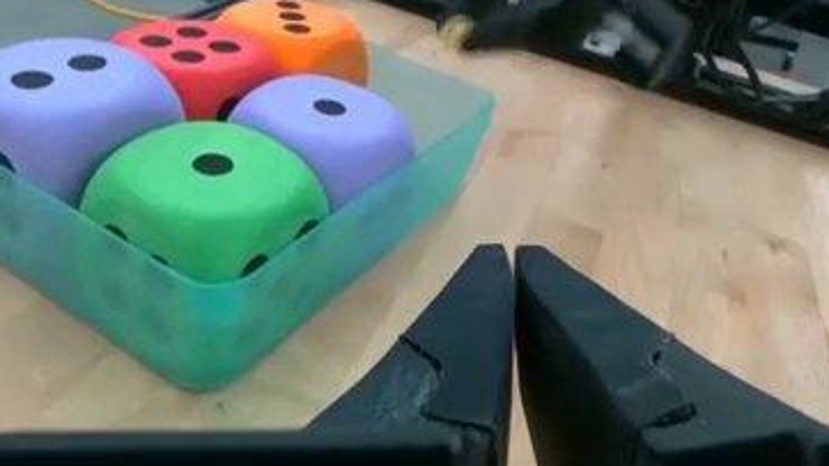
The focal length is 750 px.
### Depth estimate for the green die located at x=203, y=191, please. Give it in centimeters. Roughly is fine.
30 cm

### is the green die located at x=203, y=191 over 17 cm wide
no

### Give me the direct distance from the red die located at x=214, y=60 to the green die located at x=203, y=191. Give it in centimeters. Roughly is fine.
12 cm

